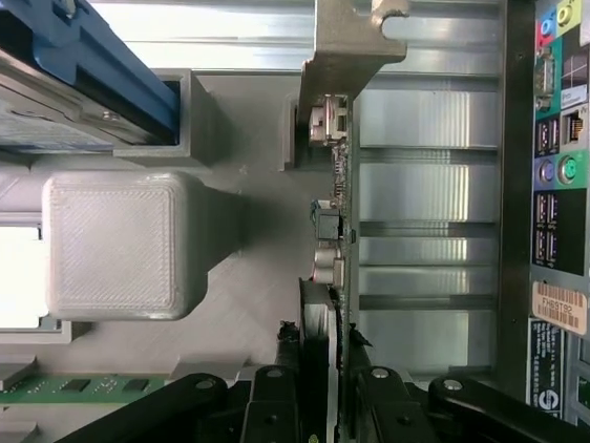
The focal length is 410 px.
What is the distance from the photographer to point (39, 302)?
201mm

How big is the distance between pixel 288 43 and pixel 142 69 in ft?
0.337

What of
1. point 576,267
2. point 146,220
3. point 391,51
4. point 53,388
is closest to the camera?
point 146,220

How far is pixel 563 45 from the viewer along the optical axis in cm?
18.2

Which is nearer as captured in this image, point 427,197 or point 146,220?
point 146,220

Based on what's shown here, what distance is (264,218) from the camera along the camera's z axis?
0.715 feet

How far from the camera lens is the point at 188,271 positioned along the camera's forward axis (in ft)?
0.258

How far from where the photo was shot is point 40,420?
219 mm

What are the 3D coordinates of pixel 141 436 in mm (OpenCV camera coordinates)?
(-31, 43, 83)

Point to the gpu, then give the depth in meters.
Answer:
[334,222], 0.141 meters

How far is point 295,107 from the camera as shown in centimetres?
17.8

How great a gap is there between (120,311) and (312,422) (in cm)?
7.4

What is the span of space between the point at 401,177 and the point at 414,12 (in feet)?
0.296

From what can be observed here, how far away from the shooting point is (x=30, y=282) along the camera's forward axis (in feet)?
0.658

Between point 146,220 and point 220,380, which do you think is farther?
point 220,380

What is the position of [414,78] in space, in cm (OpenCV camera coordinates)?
(6.5, -7.8, 22.1)

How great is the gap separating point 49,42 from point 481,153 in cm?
20.4

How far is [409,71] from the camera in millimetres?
221
